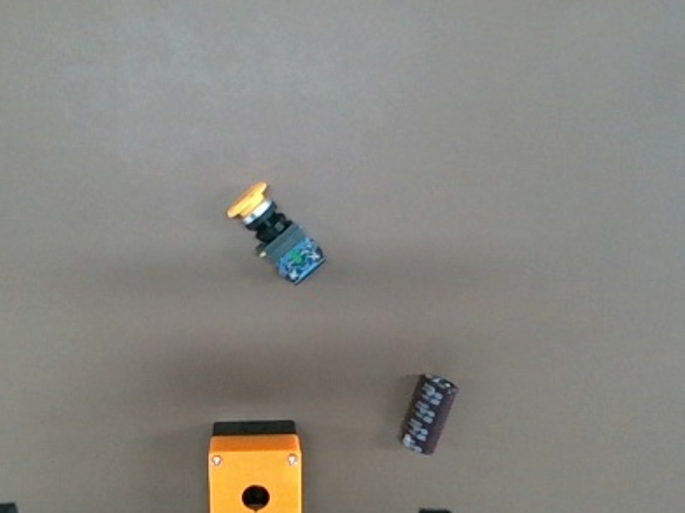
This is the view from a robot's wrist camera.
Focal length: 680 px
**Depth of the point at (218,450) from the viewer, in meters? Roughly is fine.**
Approximately 0.52 m.

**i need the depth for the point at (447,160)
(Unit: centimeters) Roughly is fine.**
It's about 56 cm away.

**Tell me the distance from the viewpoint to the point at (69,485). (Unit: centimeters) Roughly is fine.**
Around 56 cm.

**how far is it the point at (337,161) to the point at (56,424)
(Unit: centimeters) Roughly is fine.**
The distance is about 32 cm.

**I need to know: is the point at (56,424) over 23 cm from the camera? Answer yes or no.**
Yes

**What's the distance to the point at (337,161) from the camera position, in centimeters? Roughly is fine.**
55 cm from the camera.

